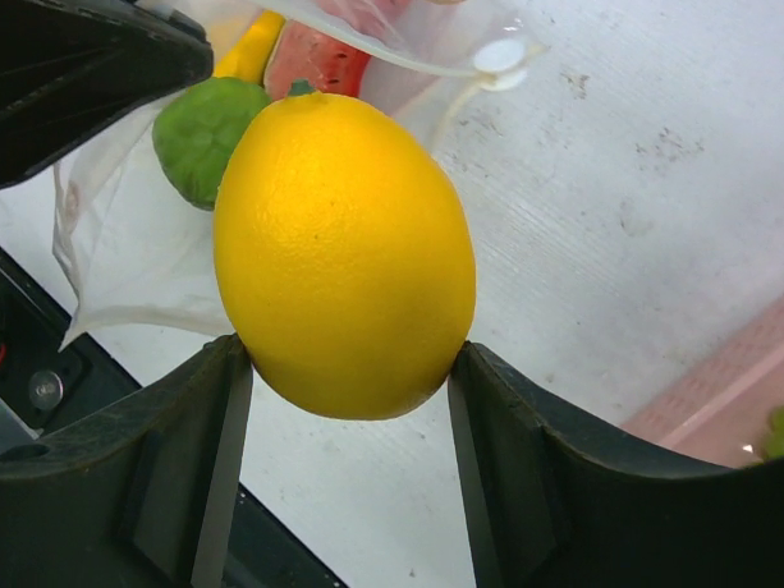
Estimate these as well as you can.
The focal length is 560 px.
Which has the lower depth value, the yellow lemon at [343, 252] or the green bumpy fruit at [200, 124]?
yellow lemon
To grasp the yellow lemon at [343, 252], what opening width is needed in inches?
2.3
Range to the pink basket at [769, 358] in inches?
9.9
